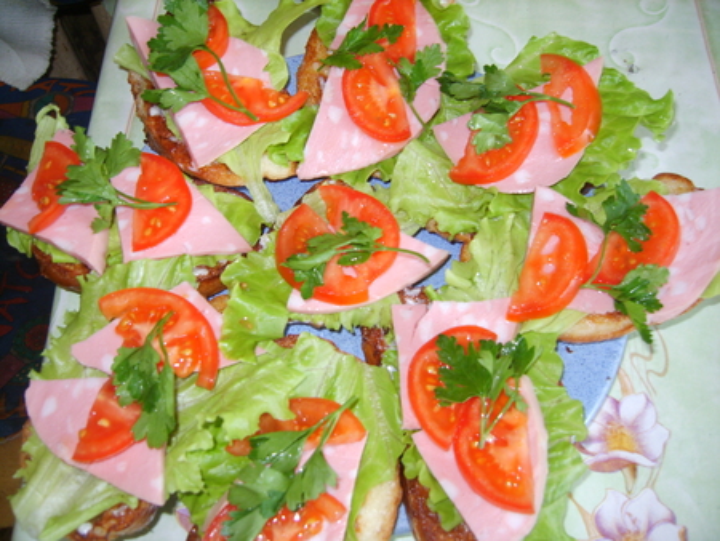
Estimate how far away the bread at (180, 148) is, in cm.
42.4
